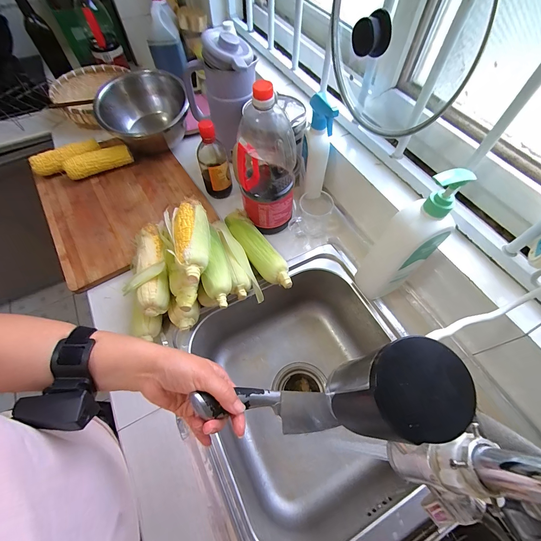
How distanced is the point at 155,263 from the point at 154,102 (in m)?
0.583

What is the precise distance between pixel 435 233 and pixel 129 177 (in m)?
0.702

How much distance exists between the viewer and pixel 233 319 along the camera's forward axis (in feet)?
2.146

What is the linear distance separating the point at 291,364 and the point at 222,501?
31.7 centimetres

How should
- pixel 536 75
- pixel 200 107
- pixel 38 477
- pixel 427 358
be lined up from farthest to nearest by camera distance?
pixel 200 107, pixel 536 75, pixel 38 477, pixel 427 358

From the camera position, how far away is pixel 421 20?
0.459 m

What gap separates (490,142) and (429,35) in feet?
0.809

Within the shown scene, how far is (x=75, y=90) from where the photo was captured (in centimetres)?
86.8

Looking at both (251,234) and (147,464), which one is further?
(251,234)

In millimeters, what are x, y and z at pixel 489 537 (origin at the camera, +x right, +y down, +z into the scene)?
(327, 399, 410)

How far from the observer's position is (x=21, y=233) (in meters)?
1.051

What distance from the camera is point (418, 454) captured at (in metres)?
0.219

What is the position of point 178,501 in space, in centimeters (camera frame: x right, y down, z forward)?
(-13.6, 34.3, 40.8)

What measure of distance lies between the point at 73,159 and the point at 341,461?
92.9 cm

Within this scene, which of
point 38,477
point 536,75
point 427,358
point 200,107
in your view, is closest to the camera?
point 427,358

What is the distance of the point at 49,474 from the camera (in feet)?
0.823

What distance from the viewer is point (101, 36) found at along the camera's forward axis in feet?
3.026

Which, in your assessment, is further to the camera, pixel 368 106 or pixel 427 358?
pixel 368 106

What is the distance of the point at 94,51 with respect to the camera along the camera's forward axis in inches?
35.61

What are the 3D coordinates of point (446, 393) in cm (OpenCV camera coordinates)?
(11.2, 7.8, 17.5)

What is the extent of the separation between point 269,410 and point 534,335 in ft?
1.671

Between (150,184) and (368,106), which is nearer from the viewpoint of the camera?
(368,106)

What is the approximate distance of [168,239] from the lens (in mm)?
519
